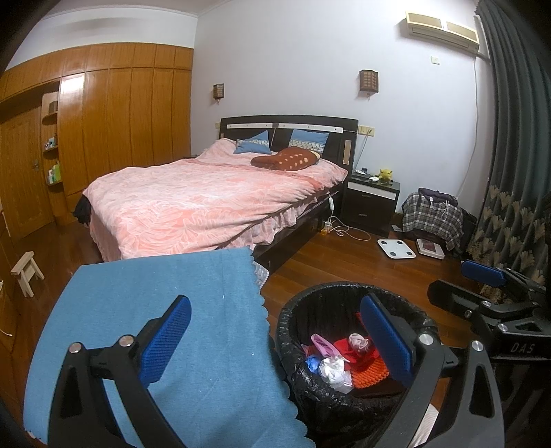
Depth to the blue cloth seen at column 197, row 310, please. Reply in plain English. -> It's about 0.40 m away.
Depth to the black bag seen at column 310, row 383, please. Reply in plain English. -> It's about 0.24 m away.
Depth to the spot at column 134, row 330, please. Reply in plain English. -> It's about 0.33 m away.
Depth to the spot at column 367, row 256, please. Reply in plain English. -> It's about 1.50 m away.
